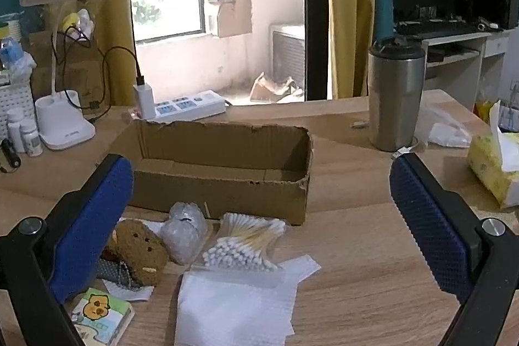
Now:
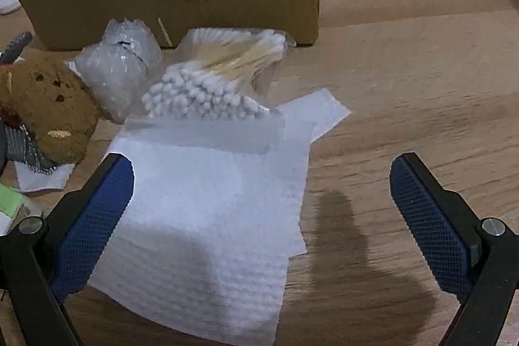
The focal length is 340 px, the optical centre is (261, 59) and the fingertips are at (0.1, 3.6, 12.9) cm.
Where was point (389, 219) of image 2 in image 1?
[338, 320]
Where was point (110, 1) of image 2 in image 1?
[171, 187]
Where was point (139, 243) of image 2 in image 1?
[207, 328]
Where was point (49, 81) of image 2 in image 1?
[142, 238]
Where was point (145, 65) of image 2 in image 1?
[199, 233]
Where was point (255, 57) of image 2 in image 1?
[269, 236]
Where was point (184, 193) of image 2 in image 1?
[229, 306]
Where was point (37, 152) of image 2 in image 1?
[131, 278]
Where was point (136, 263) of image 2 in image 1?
[207, 337]
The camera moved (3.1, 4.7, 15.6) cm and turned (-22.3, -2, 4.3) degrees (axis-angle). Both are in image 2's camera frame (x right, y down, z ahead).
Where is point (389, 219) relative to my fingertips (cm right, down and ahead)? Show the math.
Match in image 1: (338, 320)
Lens distortion: too large to triangulate
Depth ≈ 13.0 cm
Right of the camera ≈ 5.7 cm
Down from the camera ≈ 7.1 cm
Offset = (right, down, depth) - fingertips = (5.7, 7.1, 13.0) - (0.1, 3.6, 12.9) = (5.6, 3.5, 0.1) cm
Between the fingers? no
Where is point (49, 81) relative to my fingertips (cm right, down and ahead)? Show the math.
Match in image 1: (142, 238)
Lens distortion: too large to triangulate
Depth ≈ 17.3 cm
Right of the camera ≈ -12.5 cm
Down from the camera ≈ 1.3 cm
Offset = (right, down, depth) - fingertips = (-12.5, 1.3, 17.3) - (0.1, 3.6, 12.9) = (-12.6, -2.3, 4.4) cm
Between the fingers? no
